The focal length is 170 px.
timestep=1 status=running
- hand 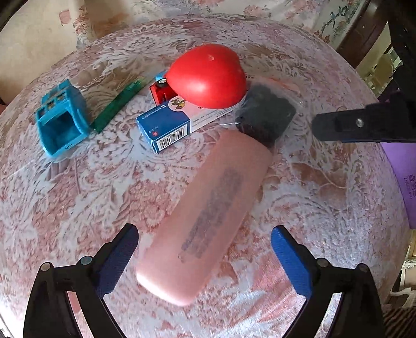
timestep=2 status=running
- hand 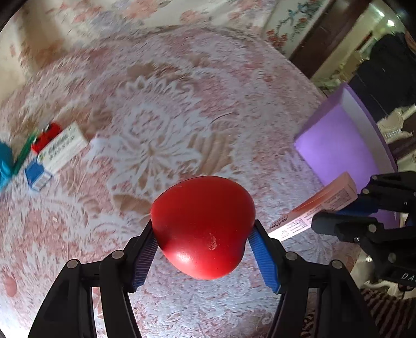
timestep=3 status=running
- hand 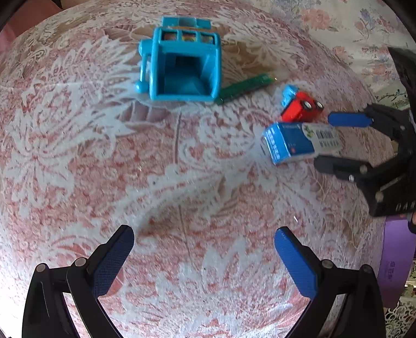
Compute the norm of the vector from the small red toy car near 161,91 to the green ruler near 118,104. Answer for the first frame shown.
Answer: 58 millimetres.
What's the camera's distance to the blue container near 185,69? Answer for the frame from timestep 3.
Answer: 126 millimetres.
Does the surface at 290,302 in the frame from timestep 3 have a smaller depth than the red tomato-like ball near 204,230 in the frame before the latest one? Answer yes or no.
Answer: No.
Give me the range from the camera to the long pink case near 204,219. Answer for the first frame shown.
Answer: 105 millimetres.
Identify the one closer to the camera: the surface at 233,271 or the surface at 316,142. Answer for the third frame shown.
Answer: The surface at 233,271.
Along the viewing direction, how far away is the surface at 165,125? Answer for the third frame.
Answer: 130 millimetres.
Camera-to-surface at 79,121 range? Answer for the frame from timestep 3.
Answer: 110 millimetres.
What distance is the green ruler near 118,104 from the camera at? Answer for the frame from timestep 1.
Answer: 160 millimetres.
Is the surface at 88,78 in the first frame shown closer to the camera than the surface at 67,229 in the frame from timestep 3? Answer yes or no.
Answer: No.
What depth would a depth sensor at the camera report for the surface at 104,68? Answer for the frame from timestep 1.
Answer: 191 millimetres.
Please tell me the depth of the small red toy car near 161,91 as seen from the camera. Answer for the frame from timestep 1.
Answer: 144 millimetres.
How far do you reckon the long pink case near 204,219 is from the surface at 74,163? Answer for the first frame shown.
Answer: 149 millimetres.
